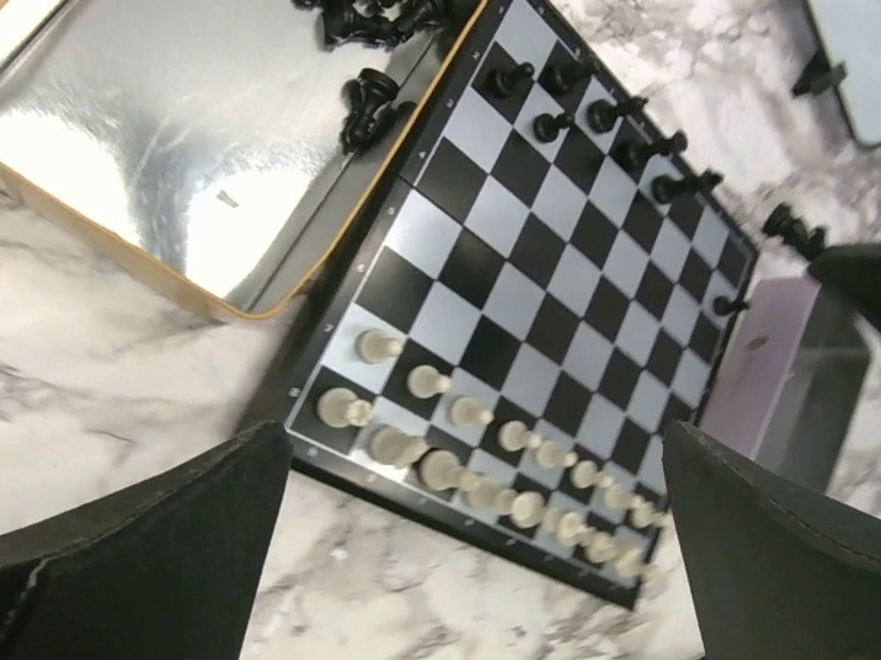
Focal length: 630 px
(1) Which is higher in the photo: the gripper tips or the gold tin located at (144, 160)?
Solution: the gold tin located at (144, 160)
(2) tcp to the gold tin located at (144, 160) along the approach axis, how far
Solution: 138 mm
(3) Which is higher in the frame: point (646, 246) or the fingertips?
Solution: point (646, 246)
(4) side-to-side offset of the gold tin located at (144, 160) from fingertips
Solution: left by 134 mm
